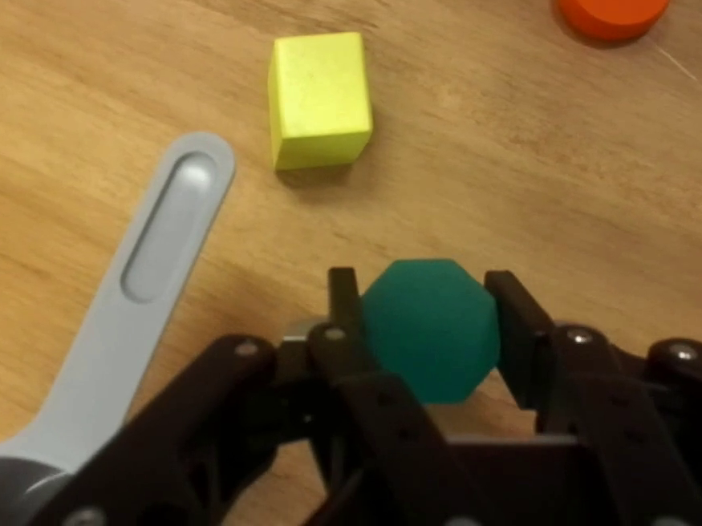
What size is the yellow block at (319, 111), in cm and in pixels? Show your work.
Actual span: about 4.1 cm
Opposite edges: (314, 36), (324, 165)
Span in the image = sqrt((324 - 314)^2 + (165 - 36)^2) = 129 px
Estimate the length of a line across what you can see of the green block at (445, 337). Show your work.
Actual span: about 3.8 cm
Opposite edges: (379, 277), (486, 375)
Span in the image = sqrt((486 - 379)^2 + (375 - 277)^2) = 145 px
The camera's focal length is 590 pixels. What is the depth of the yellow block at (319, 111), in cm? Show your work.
Depth = focal length * actual span / span in the image = 590 * 4.1 / 129 = 18.8 cm
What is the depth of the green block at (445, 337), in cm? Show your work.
Depth = focal length * actual span / span in the image = 590 * 3.8 / 145 = 15.5 cm
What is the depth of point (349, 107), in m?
0.179
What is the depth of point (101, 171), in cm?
20.9
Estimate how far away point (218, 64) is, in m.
0.215
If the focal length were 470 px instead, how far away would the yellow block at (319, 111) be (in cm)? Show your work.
Depth = focal length * actual span / span in the image = 470 * 4.1 / 129 = 14.9 cm
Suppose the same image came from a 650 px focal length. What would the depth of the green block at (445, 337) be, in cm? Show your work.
Depth = focal length * actual span / span in the image = 650 * 3.8 / 145 = 17.0 cm
